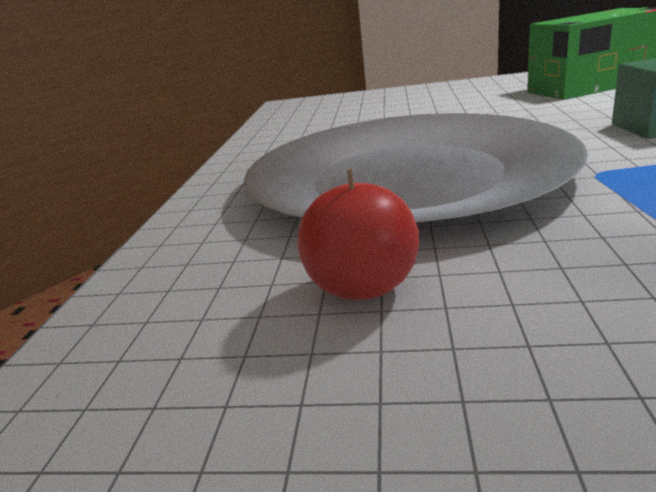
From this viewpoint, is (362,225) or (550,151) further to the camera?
(550,151)

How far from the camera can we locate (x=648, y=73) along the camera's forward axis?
410mm

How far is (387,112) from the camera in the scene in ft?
2.065

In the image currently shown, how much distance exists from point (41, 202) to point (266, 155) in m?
1.880

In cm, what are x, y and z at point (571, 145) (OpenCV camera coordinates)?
(18.2, -7.5, 37.8)

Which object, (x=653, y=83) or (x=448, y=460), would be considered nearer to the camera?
(x=448, y=460)

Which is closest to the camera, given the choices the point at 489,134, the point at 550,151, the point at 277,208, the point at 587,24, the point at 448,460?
the point at 448,460

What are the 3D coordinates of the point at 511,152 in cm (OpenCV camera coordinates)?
(14.9, -7.6, 41.3)

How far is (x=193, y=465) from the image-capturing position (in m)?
0.181

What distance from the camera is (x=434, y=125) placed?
1.624 feet

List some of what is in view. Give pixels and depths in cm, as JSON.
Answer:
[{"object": "plate", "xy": [423, 163], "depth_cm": 42.8}]

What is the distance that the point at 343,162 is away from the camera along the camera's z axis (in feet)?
1.505

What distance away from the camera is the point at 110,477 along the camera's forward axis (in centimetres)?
18.1

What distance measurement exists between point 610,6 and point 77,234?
10.195ft

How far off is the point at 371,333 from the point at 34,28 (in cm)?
212.3

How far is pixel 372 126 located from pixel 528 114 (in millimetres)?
171

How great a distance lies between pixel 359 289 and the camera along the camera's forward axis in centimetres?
23.9

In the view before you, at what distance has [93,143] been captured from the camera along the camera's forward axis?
2.098 metres
